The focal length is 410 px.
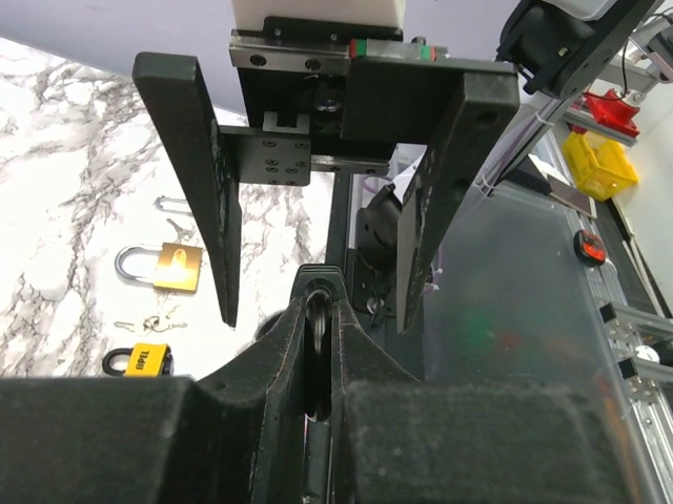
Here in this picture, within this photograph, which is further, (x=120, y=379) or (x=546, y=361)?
(x=546, y=361)

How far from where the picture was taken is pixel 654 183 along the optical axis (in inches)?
96.31

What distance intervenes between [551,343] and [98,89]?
33.88 inches

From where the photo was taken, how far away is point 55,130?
1.948 ft

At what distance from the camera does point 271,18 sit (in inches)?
5.55

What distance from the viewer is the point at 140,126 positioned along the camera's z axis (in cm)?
65.3

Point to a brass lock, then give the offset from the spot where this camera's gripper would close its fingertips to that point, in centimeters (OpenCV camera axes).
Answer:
[174,268], offset (-20.3, -0.4, 37.2)

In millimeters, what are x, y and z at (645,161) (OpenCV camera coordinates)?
(1912, -600, 2546)

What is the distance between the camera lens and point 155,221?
56.5cm

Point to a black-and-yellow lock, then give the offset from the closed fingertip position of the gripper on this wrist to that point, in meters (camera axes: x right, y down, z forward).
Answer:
(142, 360), offset (-0.202, 0.091, 0.284)

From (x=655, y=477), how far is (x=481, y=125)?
72.6 centimetres

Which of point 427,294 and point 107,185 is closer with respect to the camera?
point 107,185

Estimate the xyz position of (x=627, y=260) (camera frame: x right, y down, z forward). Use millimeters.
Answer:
(1705, 23, 2414)

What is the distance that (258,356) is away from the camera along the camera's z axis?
9.2 centimetres

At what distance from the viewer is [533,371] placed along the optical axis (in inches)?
25.16

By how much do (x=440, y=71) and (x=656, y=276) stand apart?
110.01 inches

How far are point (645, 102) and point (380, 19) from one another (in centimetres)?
330.3

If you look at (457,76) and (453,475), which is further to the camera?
(457,76)

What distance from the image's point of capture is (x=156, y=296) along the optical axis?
0.506 m
